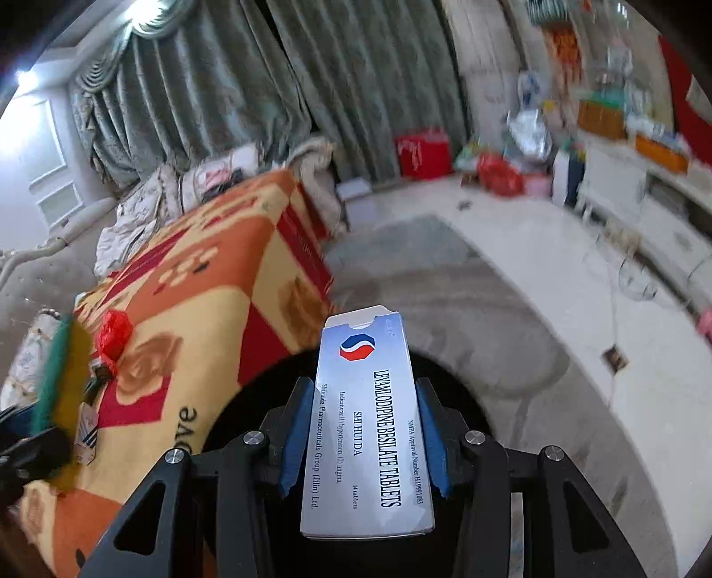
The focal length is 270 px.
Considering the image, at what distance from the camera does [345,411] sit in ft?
0.355

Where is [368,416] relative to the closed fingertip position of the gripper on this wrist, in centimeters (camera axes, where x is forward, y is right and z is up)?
(-2.4, 0.3, -0.4)

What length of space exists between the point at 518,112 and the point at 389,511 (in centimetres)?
215.2

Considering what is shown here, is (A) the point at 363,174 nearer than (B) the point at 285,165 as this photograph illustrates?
No

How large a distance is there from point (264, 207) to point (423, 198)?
50.09 inches

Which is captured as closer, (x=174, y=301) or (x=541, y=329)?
(x=174, y=301)

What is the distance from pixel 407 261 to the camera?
111.0 cm

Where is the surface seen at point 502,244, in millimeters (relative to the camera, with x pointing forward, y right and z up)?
(1038, 624, 307)

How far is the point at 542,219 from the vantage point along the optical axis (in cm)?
111.0

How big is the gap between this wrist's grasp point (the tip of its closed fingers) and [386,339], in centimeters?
2.9

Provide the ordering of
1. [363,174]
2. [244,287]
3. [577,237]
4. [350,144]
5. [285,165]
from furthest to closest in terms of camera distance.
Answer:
[363,174], [350,144], [285,165], [577,237], [244,287]

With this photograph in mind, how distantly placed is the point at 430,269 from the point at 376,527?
3.376 feet

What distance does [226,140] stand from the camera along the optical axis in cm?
143.1

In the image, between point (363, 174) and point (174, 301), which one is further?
point (363, 174)

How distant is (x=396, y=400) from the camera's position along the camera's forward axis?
10.9 cm

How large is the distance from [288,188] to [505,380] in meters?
0.842

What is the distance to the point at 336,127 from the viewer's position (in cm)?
159.5

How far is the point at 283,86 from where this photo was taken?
53.01 inches

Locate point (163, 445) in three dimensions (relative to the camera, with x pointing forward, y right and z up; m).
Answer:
(0.164, -0.157, -0.105)

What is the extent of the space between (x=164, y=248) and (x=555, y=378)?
1145mm

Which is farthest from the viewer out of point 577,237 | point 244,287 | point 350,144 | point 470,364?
point 350,144

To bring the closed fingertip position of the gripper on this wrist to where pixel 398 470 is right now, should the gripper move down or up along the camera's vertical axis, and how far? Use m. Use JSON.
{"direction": "down", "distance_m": 0.017}

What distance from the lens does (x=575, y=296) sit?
0.736 metres

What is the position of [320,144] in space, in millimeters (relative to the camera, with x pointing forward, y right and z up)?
(1095, -173, 800)

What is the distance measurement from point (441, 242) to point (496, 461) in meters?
1.201

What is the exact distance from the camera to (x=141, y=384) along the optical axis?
227 millimetres

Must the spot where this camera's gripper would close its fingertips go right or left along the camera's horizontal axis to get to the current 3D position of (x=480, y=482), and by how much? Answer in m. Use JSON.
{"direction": "right", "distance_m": 0.032}
